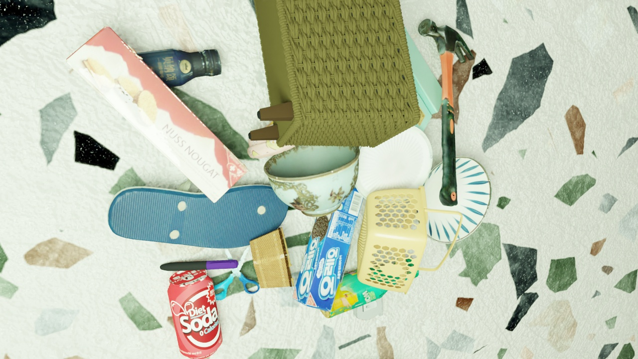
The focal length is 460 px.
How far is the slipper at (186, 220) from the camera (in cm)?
75.3
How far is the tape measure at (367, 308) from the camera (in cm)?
94.0
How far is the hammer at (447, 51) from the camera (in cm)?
84.2
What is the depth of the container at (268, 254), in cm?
79.7
